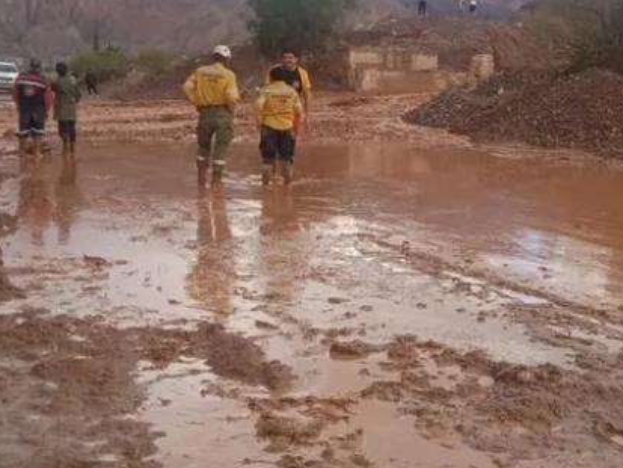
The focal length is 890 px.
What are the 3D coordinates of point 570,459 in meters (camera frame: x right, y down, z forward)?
(1.05, 0.91, 3.59)

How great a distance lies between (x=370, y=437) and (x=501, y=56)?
105 feet

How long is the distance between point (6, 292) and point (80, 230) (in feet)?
7.64

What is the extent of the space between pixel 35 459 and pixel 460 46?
35.8 m

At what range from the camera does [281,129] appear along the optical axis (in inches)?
424

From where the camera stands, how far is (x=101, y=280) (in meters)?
6.33

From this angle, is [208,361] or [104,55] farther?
[104,55]

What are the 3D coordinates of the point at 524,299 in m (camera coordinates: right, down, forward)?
(1.46, 0.45, 6.08)

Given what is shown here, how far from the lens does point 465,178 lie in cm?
1254

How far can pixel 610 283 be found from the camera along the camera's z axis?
6.65 metres

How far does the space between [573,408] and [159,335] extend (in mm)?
2289

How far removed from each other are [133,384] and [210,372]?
15.6 inches

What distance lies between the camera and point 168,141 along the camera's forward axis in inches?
700

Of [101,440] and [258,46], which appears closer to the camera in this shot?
[101,440]

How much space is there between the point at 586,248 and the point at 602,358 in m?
3.25

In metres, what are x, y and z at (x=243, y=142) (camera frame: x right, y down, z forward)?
(-1.33, -1.80, 17.65)

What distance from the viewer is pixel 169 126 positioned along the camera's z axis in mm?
21099

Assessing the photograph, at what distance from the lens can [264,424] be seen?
3855 millimetres

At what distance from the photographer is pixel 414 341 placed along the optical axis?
5051mm

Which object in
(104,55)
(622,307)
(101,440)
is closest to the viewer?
(101,440)

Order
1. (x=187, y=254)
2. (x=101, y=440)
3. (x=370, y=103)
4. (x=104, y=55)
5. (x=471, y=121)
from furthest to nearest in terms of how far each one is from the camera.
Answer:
1. (x=104, y=55)
2. (x=370, y=103)
3. (x=471, y=121)
4. (x=187, y=254)
5. (x=101, y=440)

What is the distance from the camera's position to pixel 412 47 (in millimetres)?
36611

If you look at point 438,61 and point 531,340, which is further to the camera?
point 438,61
